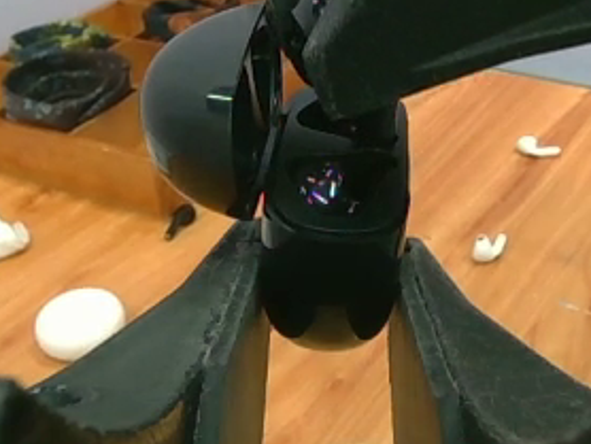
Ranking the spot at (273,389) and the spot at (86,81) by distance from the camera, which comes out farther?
The spot at (86,81)
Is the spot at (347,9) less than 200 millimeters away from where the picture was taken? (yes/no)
Yes
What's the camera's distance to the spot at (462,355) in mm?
Approximately 90 millimeters
